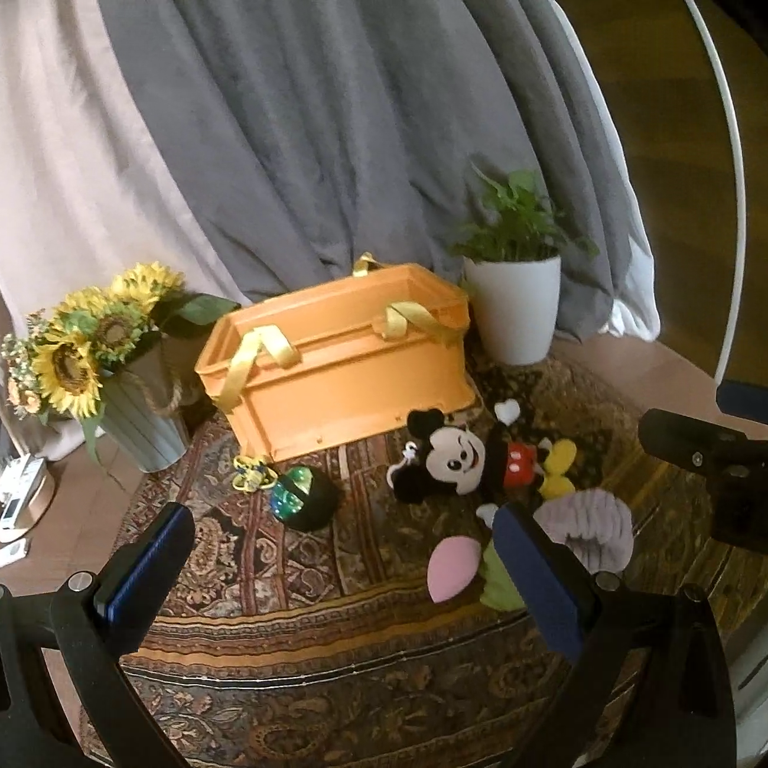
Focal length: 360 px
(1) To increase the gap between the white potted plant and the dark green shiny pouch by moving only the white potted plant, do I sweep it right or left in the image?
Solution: right
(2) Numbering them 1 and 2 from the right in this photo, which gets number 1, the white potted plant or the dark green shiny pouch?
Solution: the white potted plant
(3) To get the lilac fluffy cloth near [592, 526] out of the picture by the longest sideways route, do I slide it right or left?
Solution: left
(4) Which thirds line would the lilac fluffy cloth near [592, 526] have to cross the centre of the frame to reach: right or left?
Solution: left
